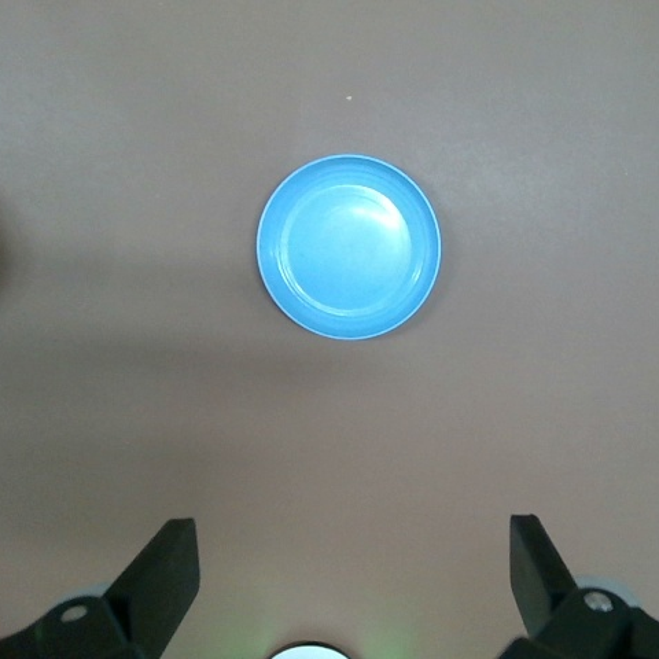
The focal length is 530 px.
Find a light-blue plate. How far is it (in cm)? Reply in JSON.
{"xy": [348, 232], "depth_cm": 58.1}
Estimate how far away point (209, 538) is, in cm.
66.4
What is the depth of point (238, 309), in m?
0.60
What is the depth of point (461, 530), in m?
0.67
